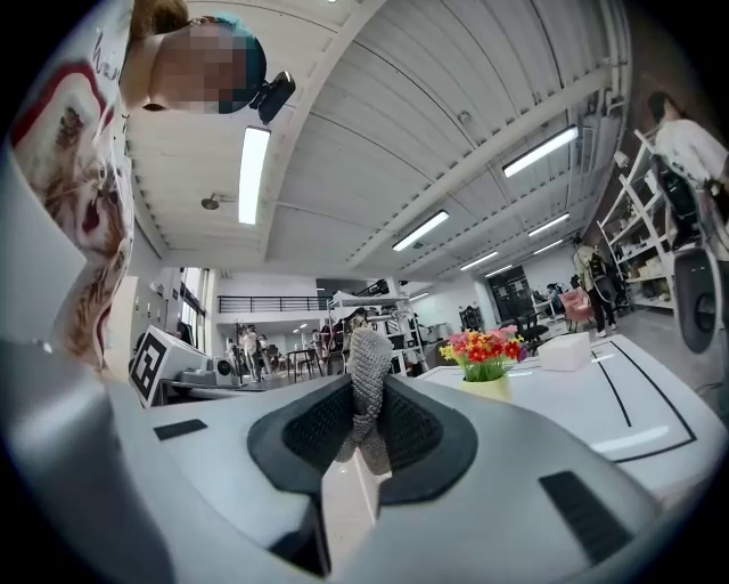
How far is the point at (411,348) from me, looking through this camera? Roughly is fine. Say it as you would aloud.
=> Three hundred eighty-nine centimetres.
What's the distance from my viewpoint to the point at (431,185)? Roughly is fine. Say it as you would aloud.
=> Two hundred twenty-five centimetres.
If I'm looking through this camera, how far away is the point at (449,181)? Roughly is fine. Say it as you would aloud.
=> Two hundred three centimetres.
